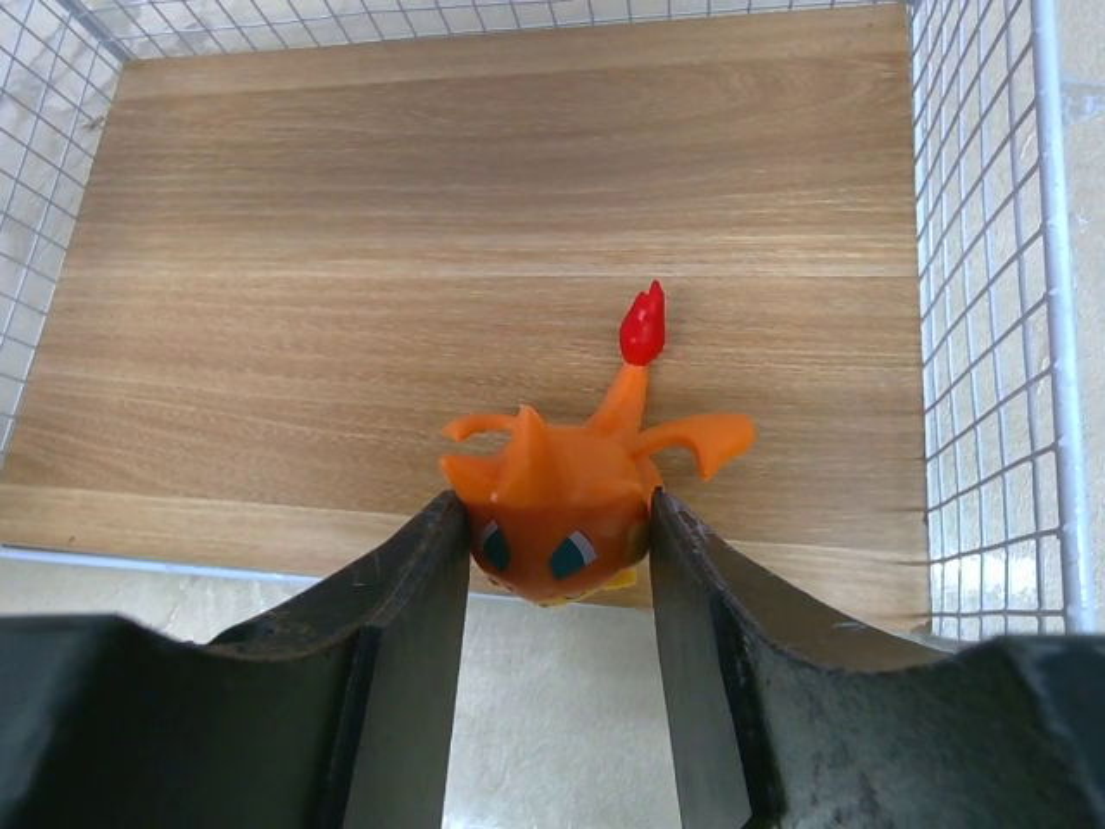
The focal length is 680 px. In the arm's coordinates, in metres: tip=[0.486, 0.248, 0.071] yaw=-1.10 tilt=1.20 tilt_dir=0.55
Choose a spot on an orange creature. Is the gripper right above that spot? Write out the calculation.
Orange creature: at (558, 505)
Where the gripper would land: (560, 506)
Gap right in the picture ≈ 0.004 m
Gap up in the picture ≈ -0.005 m
Picture right, in the arm's axes = (cos(yaw), sin(yaw)) = (cos(-1.10), sin(-1.10)) = (0.454, -0.891)
Picture up, in the arm's axes = (-sin(yaw), cos(yaw)) = (0.891, 0.454)
Move = gap right × picture right + gap up × picture up = 0.004 × (0.454, -0.891) + (-0.005) × (0.891, 0.454) = (-0.003, -0.006) m
Goal = tip + move = (0.486, 0.248) + (-0.003, -0.006) = (0.483, 0.242) m
Length of the move = √((-0.003)² + (-0.006)²) = 0.007 m
Lined up (within 0.02 m)? 0.007 < 0.02, so yes
